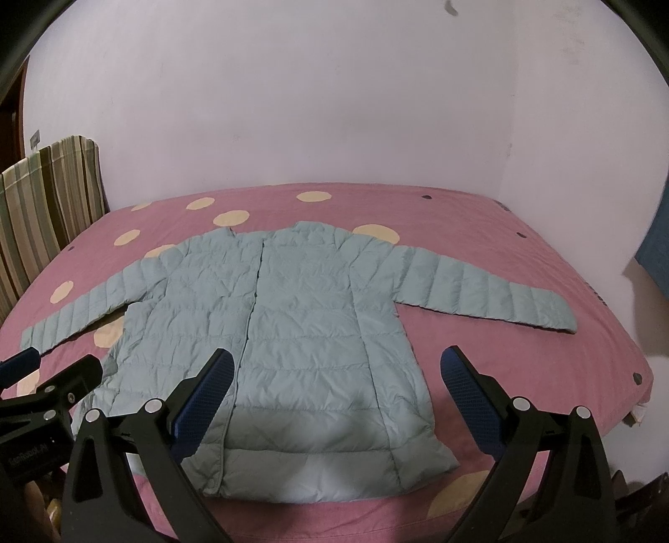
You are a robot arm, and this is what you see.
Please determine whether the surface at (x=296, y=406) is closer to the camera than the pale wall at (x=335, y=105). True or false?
true
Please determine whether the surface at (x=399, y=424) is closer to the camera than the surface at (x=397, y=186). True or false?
true
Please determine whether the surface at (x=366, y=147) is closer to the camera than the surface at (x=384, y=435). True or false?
false
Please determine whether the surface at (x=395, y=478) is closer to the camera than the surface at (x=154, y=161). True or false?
true
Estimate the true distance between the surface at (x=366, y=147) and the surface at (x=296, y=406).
86.1 centimetres
